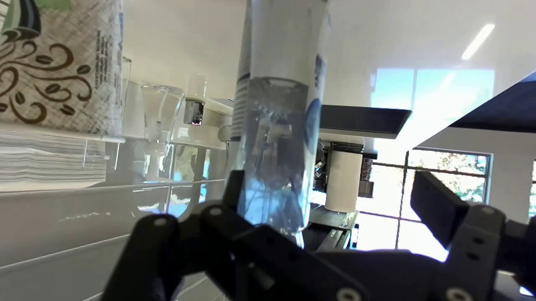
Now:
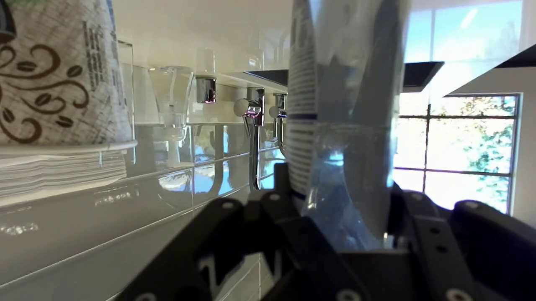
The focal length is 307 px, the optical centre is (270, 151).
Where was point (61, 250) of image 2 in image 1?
[24, 250]
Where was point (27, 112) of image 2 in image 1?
[37, 97]
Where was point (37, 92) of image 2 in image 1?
[49, 82]
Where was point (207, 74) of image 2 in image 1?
[197, 97]
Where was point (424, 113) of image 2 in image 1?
[402, 163]
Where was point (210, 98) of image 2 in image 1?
[196, 121]
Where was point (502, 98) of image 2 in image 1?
[476, 158]
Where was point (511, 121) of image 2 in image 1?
[483, 180]
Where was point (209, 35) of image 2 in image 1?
[203, 60]
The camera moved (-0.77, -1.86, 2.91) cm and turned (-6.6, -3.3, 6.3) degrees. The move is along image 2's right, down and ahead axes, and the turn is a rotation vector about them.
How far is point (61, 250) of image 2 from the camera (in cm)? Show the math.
Match in image 1: (24, 250)
Lens distortion: small
With the camera's turn undone = (24, 250) rotated by (6.6, 3.3, -6.3) degrees = (69, 232)
Parallax in y = 232 - 250 = -18 px
Pixels from centre = 232 - 151 = 81 px
Depth = (focal length · move down - pixels from centre · move ahead) / parallax = (307 · (-1.86) - 81 · 2.91) / (-18) = (-571.02 - 235.71) / (-18) = -806.73 / (-18) = 44.8 cm
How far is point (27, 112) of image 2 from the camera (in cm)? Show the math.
Match in image 1: (37, 97)
Lens distortion: small
With the camera's turn undone = (37, 97) rotated by (6.6, 3.3, -6.3) degrees = (53, 88)
Parallax in x = 53 - 27 = 26 px
Pixels from centre = 53 - 270 = -217 px
Depth = (focal length · move right - pixels from centre · move ahead) / parallax = (307 · (-0.77) - (-217) · 2.91) / 26 = (-236.39 - (-631.47)) / 26 = 395.08 / 26 = 15.2 cm
